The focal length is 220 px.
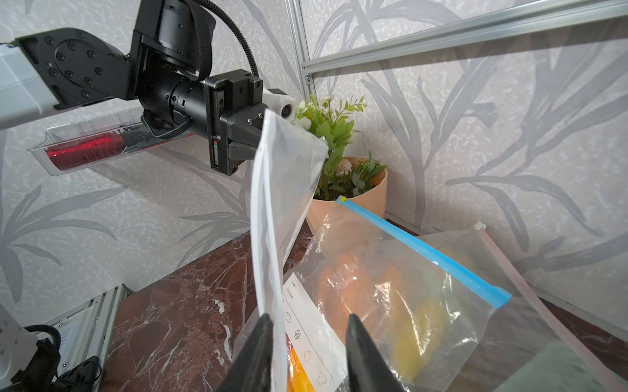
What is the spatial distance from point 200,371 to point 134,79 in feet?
1.435

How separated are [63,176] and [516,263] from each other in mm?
990

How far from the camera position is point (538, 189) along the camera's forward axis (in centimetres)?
34.9

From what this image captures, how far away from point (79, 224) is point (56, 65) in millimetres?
538

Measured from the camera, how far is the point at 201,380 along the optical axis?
15.02 inches

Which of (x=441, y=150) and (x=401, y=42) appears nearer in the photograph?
(x=401, y=42)

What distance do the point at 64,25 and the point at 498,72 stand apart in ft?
2.641

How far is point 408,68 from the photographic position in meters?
0.442

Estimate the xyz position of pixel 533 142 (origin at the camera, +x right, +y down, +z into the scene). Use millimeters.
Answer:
(341, -77, 331)

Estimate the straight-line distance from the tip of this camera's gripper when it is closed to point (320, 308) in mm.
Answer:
227

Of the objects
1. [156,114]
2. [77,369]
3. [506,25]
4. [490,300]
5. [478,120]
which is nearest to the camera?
[490,300]

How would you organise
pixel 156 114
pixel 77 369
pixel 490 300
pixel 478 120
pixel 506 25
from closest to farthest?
pixel 490 300 < pixel 156 114 < pixel 506 25 < pixel 478 120 < pixel 77 369

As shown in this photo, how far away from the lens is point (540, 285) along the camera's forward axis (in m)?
0.395

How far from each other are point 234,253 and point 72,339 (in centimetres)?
39.8

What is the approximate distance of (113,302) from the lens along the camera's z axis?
0.586 metres

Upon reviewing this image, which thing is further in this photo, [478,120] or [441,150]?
[441,150]

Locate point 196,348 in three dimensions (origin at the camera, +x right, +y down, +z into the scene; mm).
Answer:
(-216, 276, 431)

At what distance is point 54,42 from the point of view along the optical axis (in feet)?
0.618

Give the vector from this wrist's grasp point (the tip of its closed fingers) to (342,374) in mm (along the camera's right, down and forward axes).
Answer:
(37, 123, 136)

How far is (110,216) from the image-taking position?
58.3cm

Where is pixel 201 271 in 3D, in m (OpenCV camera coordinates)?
(-0.292, 0.192, 0.612)

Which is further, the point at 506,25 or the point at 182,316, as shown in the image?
the point at 182,316

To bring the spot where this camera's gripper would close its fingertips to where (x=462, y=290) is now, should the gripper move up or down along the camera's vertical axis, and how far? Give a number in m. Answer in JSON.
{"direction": "down", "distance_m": 0.032}

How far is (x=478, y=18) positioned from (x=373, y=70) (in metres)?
0.229

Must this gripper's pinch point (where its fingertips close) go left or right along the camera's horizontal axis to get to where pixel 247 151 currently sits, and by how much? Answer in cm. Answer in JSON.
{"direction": "left", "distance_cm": 6.6}

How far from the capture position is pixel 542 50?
0.285 meters

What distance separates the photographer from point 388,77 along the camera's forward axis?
0.489 m
